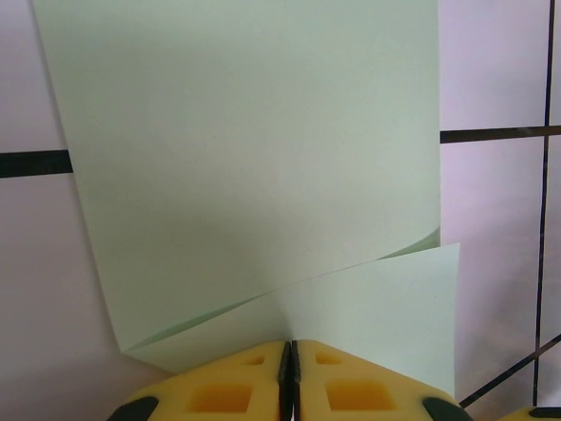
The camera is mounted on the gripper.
(1) Identify whichever of the surface at (221, 384) and the surface at (440, 251) lies farther from the camera.
Solution: surface at (440, 251)
(2) Identify whichever of the surface at (15, 331) and the surface at (493, 190) lies farther from the camera.
Solution: surface at (493, 190)
(3) How far away does the surface at (135, 148) sit from the point where this was shot? (Unit: cm) Round it. Just the number.
Solution: 7
(4) Under 4 cm from the camera, the surface at (233, 368)? (yes/no)
Solution: No.
(5) Tell me if the surface at (8, 88) is beyond 10 cm from the camera. (yes/no)
Solution: No.
(6) Any idea how far the surface at (233, 368) is from the surface at (135, 148)? (Unit: cm) Round it. Just the number.
Solution: 5
